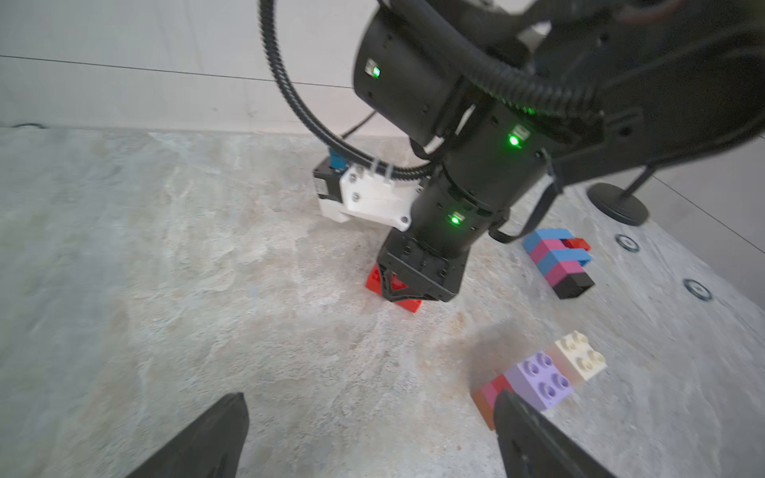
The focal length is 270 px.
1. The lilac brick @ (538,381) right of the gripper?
Yes.
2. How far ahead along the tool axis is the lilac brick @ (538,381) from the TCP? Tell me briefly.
Around 0.073 m to go.
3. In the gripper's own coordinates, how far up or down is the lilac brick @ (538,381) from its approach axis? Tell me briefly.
It's 0.082 m down in the gripper's frame.
